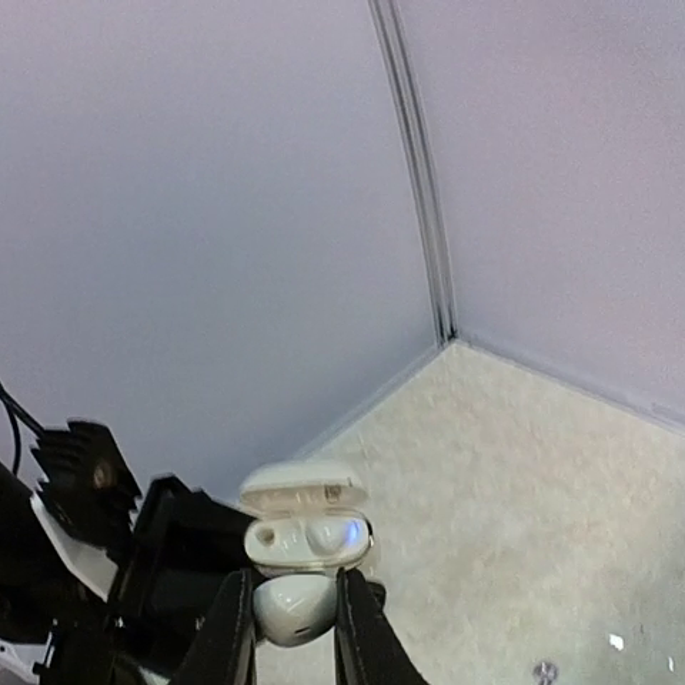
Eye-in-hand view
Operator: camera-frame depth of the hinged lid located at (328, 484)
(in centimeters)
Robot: about 18.0 centimeters
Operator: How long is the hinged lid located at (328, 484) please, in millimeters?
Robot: about 48 millimeters
